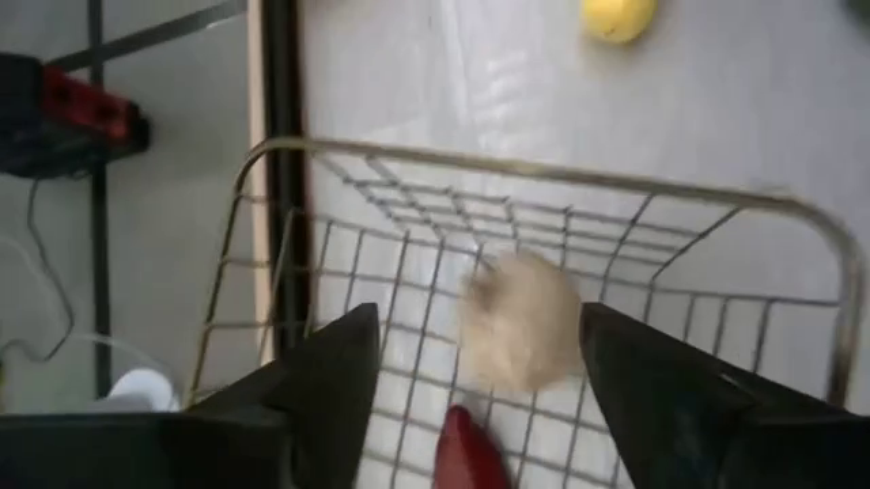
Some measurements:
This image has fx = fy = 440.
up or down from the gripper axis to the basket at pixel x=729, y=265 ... down
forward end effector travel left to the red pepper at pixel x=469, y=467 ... 94 millimetres
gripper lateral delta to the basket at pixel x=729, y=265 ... 150 millimetres right
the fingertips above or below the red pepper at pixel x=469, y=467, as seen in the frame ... above
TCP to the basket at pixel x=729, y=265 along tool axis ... 129 millimetres
